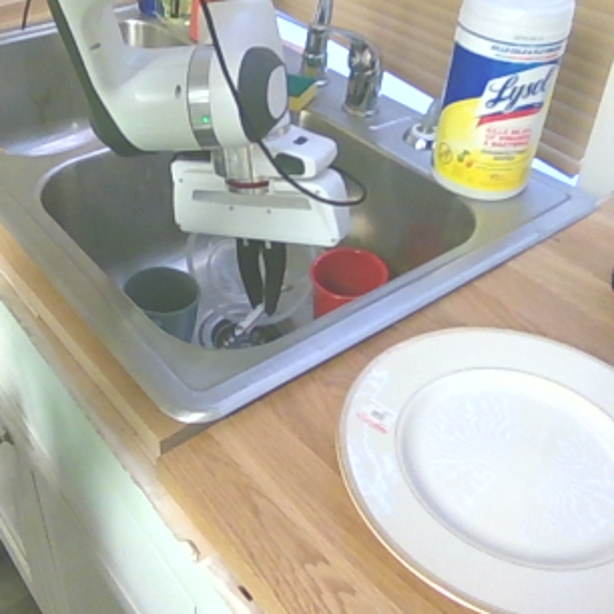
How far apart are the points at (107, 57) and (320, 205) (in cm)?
26.7
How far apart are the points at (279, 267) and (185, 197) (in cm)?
13.1
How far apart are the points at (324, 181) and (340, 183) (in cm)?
2.7
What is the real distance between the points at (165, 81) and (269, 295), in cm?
30.0
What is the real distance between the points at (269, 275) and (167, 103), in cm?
26.4
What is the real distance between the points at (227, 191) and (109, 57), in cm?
23.6
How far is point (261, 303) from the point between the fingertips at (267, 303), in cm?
1.2
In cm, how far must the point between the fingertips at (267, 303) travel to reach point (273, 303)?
1.5
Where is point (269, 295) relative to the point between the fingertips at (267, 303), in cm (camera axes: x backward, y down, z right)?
2.0, -1.1, 0.1
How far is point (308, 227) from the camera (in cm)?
81.3
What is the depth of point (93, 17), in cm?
60.8
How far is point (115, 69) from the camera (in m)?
0.68
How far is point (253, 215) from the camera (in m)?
0.84
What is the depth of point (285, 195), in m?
0.81
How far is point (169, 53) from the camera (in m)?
0.71
